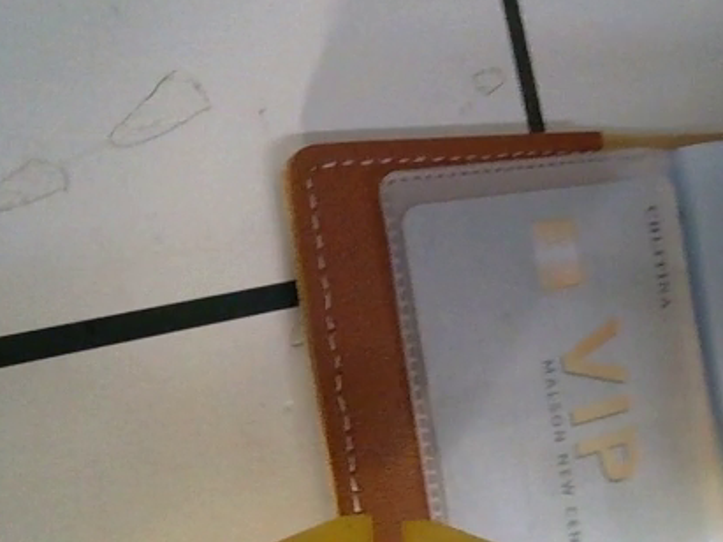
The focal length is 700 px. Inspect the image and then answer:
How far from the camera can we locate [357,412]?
0.103 meters

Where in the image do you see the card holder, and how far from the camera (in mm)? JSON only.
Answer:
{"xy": [340, 314], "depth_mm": 104}

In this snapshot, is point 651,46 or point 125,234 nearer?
point 125,234

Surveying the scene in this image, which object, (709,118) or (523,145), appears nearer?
(523,145)

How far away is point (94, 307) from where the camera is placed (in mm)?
94

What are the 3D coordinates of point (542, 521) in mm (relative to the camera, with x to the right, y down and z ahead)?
(29, 40, 108)

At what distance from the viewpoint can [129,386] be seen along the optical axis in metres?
0.095

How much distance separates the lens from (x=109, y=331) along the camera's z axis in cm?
9.5

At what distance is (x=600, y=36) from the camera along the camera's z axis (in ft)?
0.443

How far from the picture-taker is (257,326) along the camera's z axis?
0.336 feet

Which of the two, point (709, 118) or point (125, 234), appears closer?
point (125, 234)

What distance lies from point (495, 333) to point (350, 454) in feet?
0.097

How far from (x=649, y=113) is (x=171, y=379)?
0.341 feet

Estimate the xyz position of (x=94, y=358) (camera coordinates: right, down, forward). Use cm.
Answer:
(-3.6, 1.2, 9.3)

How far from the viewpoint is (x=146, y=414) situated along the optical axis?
0.095 meters

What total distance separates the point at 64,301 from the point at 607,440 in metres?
0.087

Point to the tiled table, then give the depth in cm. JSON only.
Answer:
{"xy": [81, 32], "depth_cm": 9.8}

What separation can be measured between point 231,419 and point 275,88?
0.050 m

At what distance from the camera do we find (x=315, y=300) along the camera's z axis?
0.338 ft
